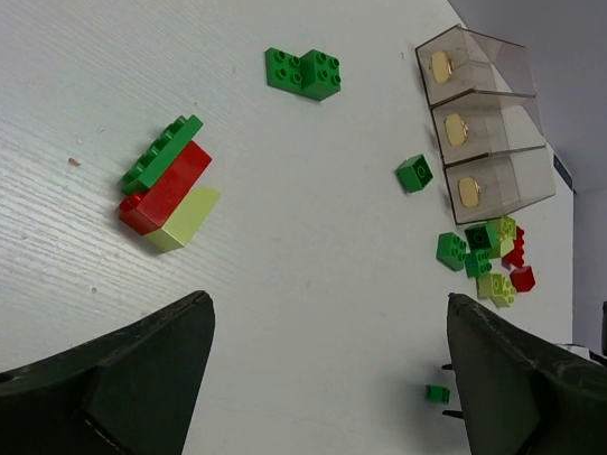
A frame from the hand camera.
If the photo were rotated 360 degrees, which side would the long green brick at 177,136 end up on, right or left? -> left
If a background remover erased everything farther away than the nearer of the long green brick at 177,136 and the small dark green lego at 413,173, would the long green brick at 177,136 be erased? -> no
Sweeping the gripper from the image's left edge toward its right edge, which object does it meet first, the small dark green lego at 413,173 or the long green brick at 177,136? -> the long green brick
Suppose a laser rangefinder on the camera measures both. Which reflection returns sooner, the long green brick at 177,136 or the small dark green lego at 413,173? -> the long green brick
